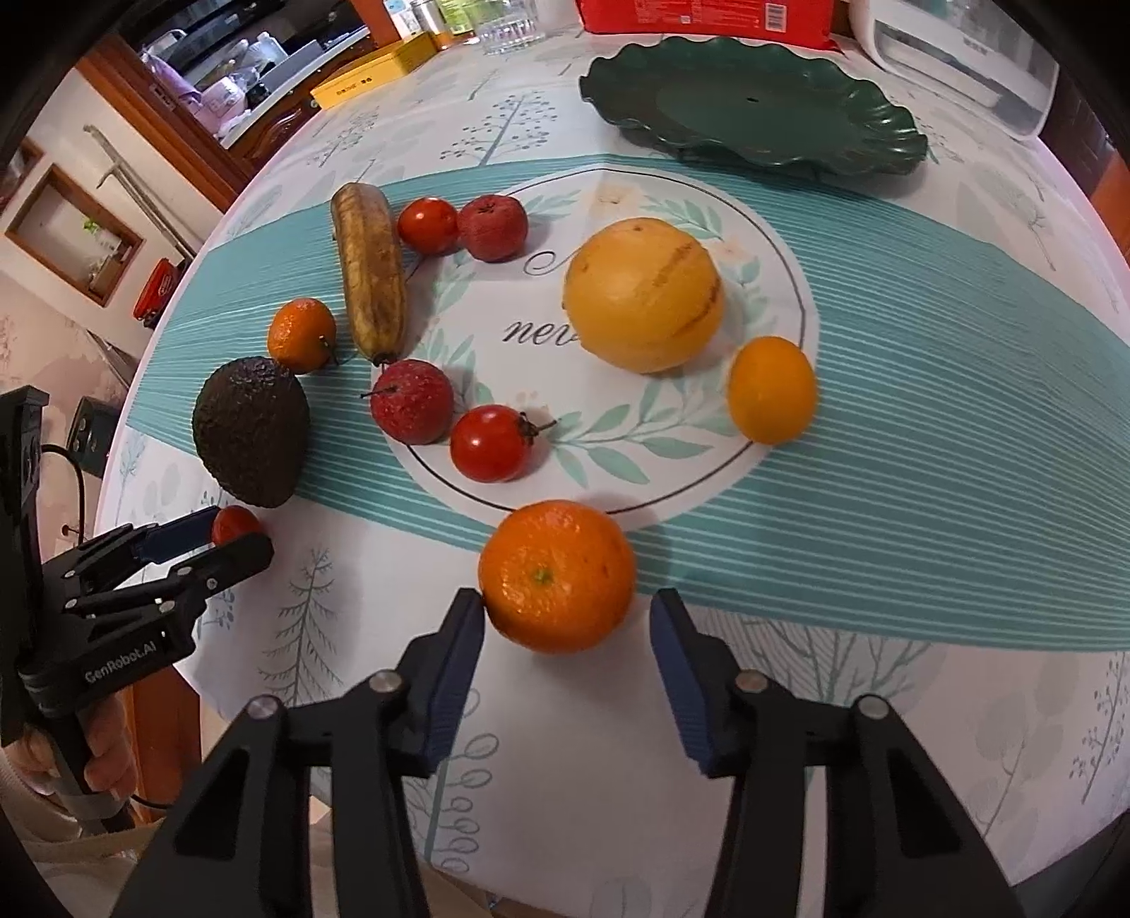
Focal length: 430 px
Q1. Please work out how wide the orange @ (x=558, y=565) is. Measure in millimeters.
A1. 44 mm.

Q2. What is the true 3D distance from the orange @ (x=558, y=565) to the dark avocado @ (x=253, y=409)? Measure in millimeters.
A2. 142 mm.

